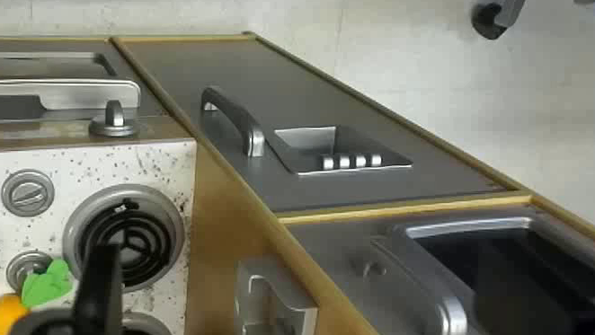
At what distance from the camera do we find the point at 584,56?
1.66m

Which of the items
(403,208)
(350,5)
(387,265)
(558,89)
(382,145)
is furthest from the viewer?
(558,89)

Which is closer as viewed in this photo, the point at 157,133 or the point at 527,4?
the point at 157,133

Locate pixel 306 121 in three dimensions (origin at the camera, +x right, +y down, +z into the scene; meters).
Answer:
(0.009, -0.054, 0.800)

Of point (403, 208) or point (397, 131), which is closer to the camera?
point (403, 208)

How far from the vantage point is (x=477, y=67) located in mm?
1551

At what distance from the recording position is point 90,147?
64.1 cm

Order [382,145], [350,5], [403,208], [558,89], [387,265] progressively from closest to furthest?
[387,265] < [403,208] < [382,145] < [350,5] < [558,89]

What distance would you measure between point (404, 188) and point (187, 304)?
28.5 centimetres

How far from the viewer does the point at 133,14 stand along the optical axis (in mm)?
1170

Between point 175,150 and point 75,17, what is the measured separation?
574mm

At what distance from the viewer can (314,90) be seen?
927 millimetres

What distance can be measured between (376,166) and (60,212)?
33.1 cm

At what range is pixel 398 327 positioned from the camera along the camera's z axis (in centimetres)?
45.8

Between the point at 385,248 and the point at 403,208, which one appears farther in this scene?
the point at 403,208

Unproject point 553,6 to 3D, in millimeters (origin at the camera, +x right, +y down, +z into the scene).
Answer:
(547, -350, 1565)

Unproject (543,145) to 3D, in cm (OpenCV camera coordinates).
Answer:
(58.6, -5.2, 172.5)

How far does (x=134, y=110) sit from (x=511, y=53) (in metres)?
1.08

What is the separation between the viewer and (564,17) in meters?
1.59

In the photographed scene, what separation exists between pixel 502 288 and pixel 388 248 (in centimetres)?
37.9

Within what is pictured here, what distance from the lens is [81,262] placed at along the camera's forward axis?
0.68 m

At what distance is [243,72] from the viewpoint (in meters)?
0.98

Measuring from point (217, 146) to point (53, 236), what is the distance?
0.20 m
